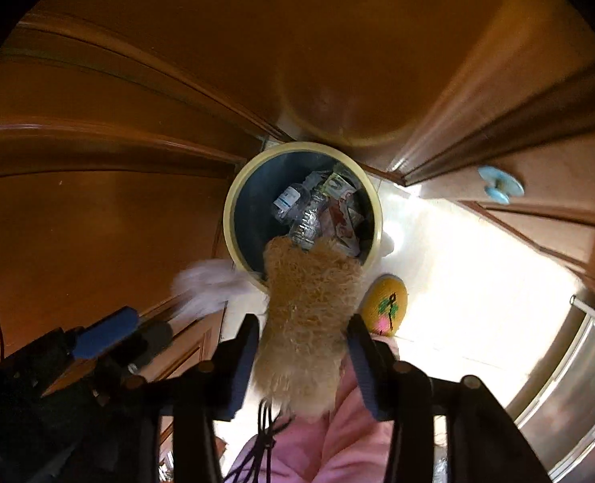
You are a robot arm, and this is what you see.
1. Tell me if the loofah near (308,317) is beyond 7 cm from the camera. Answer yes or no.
Yes.
